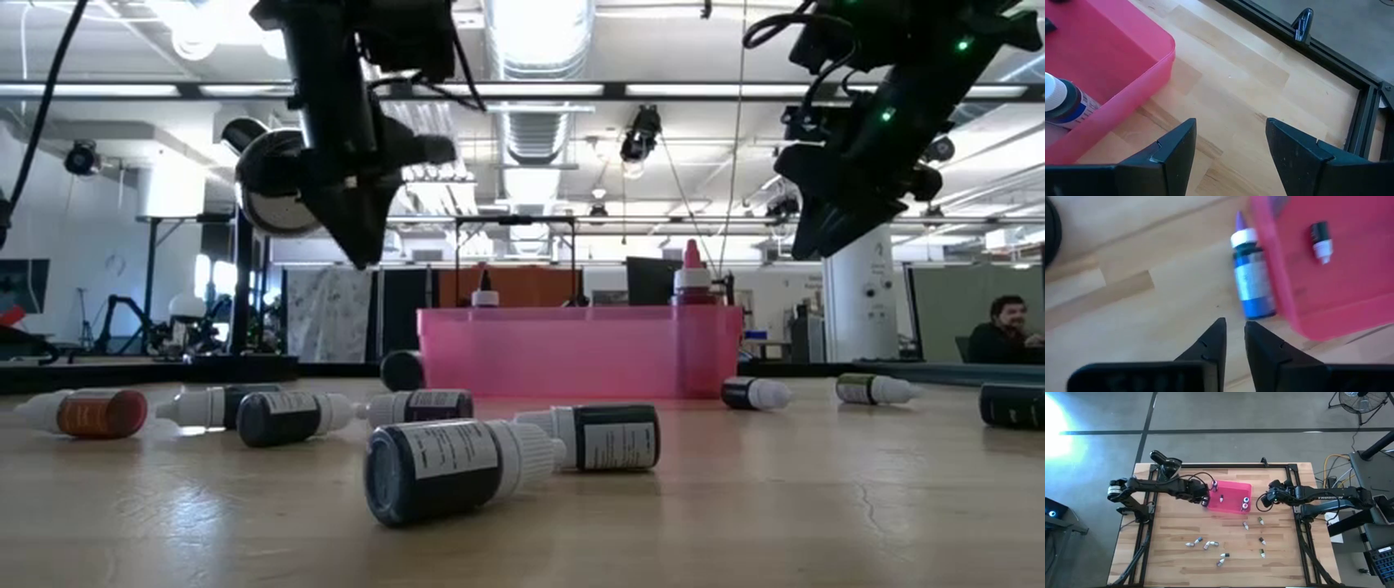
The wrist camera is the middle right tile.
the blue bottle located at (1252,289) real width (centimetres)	3.6
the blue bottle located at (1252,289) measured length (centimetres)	13.5
